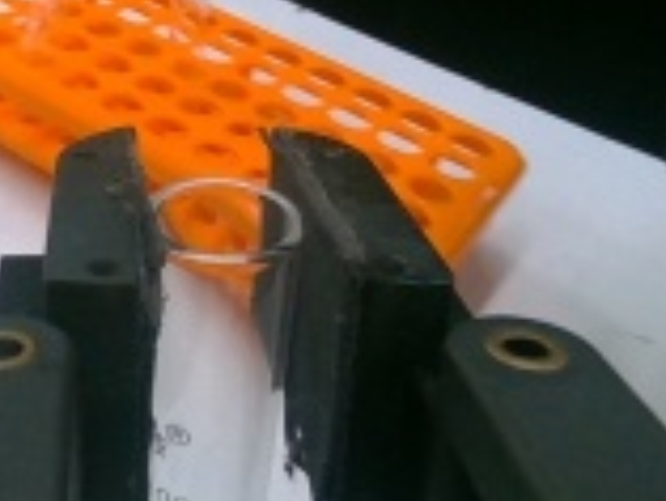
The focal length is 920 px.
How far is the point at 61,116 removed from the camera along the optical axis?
0.343 meters

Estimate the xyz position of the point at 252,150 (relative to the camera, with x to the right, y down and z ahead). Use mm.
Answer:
(-30, -37, 346)

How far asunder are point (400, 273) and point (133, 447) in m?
0.029

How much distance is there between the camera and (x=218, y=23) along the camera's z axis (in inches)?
16.64

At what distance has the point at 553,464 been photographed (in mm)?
67

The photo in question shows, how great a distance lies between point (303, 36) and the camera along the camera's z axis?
539mm

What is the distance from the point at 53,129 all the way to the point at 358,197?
30.1 cm

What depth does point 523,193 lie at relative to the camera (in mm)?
473

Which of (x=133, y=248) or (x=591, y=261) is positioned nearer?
(x=133, y=248)

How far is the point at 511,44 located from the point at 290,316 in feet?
3.674

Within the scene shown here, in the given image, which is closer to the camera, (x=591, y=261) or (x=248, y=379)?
(x=248, y=379)

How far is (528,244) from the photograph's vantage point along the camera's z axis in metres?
0.439

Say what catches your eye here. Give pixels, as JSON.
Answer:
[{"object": "clear glass test tube", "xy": [201, 405]}]

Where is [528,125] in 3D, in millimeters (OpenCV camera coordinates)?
(100, -68, 528)

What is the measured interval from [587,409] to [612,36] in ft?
3.594

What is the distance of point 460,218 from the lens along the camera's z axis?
349mm

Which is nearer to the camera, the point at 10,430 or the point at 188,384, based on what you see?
the point at 10,430

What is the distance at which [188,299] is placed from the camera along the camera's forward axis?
0.276ft
